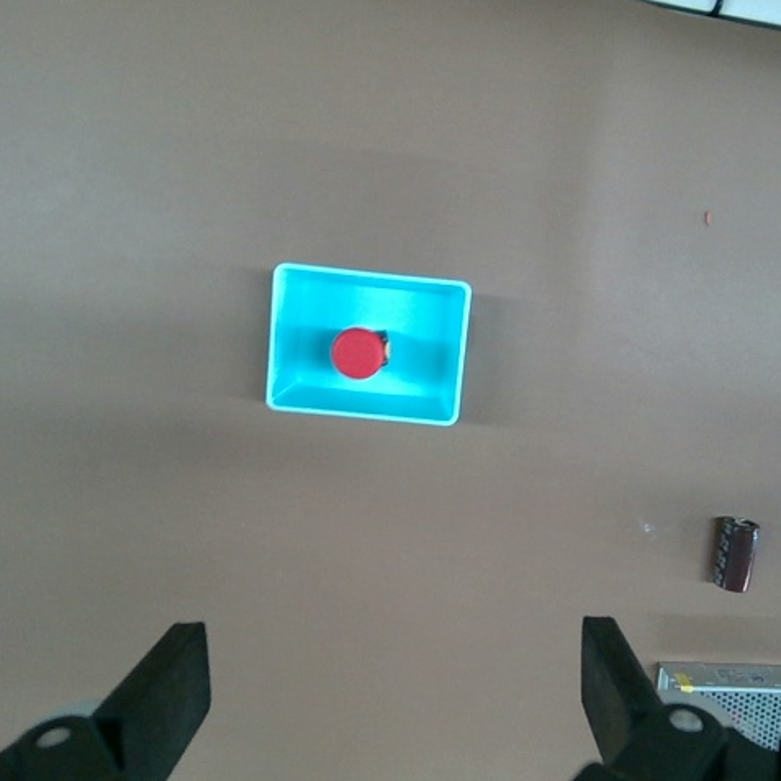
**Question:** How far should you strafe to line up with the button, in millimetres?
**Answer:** 51 mm left

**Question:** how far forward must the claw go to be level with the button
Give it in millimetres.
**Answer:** approx. 305 mm

